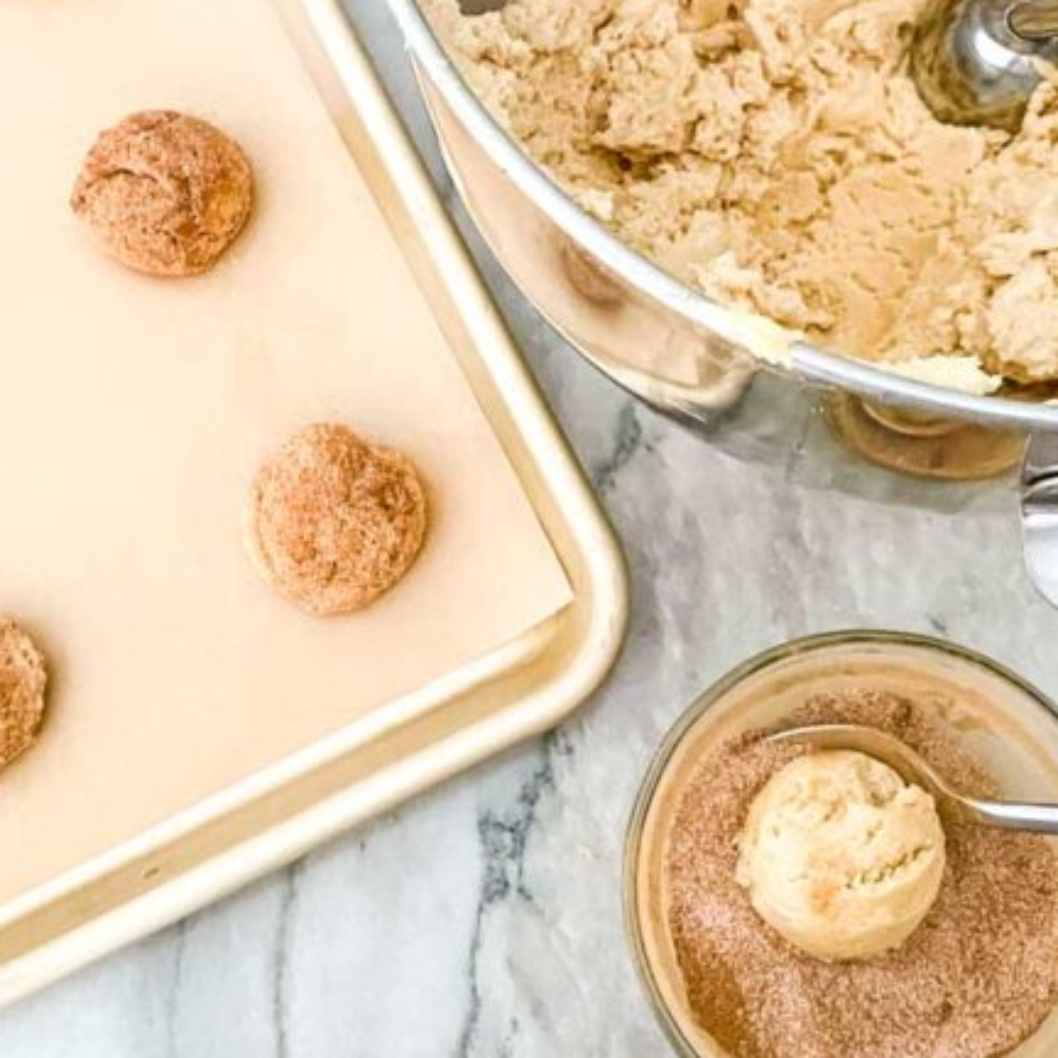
Query: How far do you reckon the glass bowl seen at (1017, 770) is from the cookie dough ball seen at (841, 855)? Answer in a sentence.
Result: Going straight from the glass bowl seen at (1017, 770) to the cookie dough ball seen at (841, 855) covers 1.9in.
Query: What's the minimum gripper opening that fits around the cookie dough ball seen at (841, 855)? Answer in a sentence.
Result: The estimated width of the cookie dough ball seen at (841, 855) is 1.5in.
